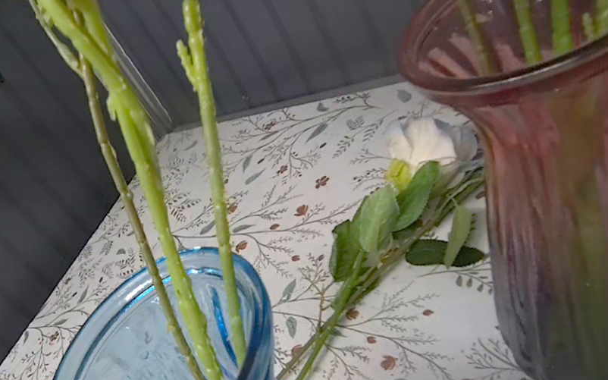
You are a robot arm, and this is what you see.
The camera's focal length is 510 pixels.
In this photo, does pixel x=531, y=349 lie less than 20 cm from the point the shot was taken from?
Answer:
no
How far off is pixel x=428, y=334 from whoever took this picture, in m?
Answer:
0.399 m
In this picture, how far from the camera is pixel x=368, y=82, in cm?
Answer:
71.8 cm
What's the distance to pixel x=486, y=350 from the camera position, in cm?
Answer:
37.3 cm
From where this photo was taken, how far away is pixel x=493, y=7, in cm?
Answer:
26.5 cm
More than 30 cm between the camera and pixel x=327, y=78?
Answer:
yes
